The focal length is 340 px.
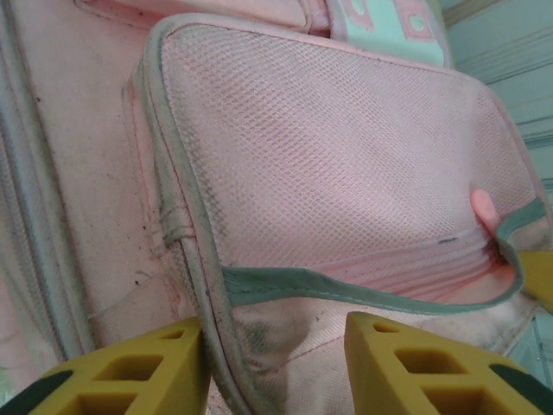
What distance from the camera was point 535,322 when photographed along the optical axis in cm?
61.5

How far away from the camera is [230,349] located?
78 mm

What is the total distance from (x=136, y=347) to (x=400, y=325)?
61 mm

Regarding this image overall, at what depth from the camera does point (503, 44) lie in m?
0.499

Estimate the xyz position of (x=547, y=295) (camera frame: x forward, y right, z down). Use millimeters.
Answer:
(152, 124, 40)

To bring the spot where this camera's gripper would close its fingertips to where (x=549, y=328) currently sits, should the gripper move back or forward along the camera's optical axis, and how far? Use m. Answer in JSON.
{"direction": "forward", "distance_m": 0.508}

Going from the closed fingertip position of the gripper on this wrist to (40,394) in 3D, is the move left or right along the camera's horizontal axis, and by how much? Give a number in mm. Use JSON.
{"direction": "left", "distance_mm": 42}

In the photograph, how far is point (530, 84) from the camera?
0.493m

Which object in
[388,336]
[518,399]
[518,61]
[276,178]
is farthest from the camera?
[518,61]

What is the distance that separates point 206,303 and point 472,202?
171 mm

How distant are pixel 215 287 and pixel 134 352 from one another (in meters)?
0.022

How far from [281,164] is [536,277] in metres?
0.133

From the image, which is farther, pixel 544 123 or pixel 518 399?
pixel 544 123

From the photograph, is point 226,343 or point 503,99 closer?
point 226,343

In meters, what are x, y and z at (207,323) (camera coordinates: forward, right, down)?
(0.079, -0.015, 0.027)

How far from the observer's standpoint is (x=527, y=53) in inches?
19.01

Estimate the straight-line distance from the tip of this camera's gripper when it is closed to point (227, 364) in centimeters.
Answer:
1.9

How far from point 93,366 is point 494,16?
2.103 ft

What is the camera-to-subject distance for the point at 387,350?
6.9 cm

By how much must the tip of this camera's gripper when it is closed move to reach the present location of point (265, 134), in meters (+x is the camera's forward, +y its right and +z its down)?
(0.030, -0.005, -0.061)

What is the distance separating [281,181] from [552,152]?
57.0cm

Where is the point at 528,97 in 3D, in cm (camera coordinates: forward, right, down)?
(50.1, 38.1, -16.5)

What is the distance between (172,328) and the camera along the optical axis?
8.3cm

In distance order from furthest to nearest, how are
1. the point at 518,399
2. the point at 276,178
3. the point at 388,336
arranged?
the point at 276,178
the point at 388,336
the point at 518,399

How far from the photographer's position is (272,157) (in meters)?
0.123

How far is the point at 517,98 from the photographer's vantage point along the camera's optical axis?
51.1cm

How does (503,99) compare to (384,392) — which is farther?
(503,99)
